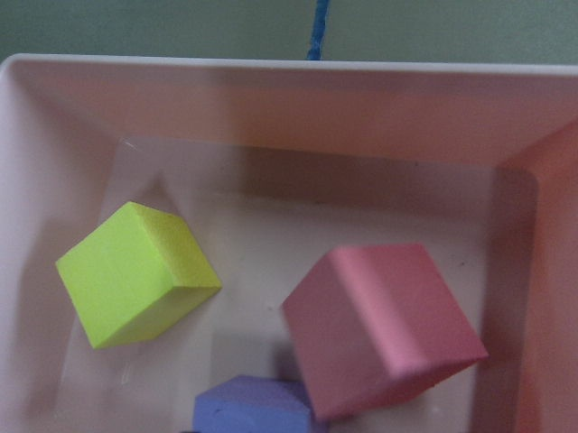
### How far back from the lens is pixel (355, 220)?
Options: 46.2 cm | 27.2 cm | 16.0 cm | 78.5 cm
27.2 cm

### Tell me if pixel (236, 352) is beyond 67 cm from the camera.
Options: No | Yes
No

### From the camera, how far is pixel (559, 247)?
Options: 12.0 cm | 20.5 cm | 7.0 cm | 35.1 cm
20.5 cm

